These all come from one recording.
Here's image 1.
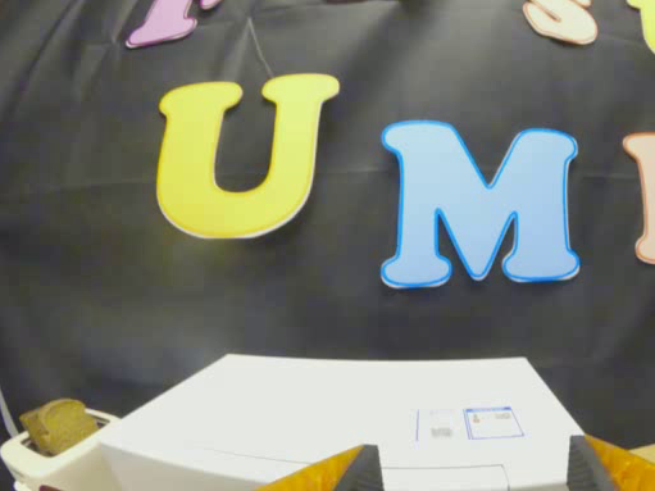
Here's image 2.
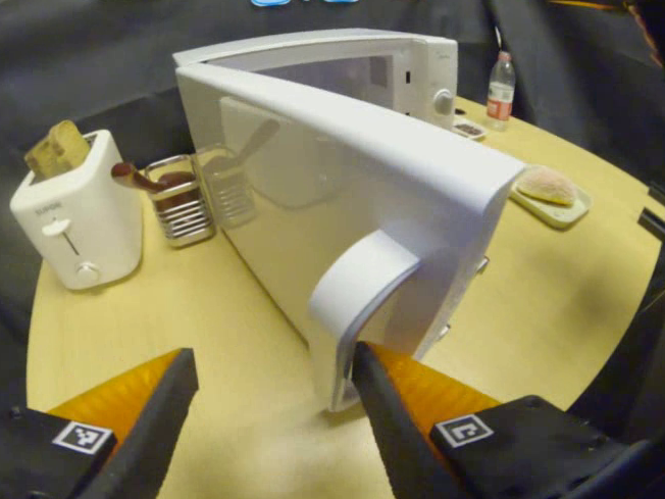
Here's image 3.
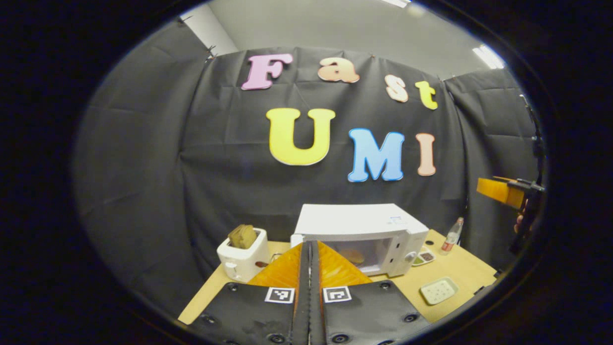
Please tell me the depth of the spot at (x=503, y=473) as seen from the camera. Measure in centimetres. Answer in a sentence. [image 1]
It's about 21.2 cm away.
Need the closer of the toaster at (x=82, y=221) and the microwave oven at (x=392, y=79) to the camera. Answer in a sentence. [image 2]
The toaster is nearer.
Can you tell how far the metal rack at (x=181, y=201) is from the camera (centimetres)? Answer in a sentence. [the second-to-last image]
That's 40.9 cm.
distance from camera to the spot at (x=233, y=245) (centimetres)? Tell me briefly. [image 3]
Maybe 46.1 cm.
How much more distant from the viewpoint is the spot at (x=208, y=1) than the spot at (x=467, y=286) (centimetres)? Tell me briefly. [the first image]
Looks like 13.1 cm.
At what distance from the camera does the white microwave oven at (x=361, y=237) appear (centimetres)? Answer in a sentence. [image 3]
Its depth is about 40.1 cm.
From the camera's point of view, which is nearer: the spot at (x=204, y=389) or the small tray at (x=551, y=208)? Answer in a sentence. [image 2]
The spot at (x=204, y=389) is the nearer one.
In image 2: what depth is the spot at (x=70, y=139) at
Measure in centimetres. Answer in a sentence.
It's roughly 32.0 cm from the lens.
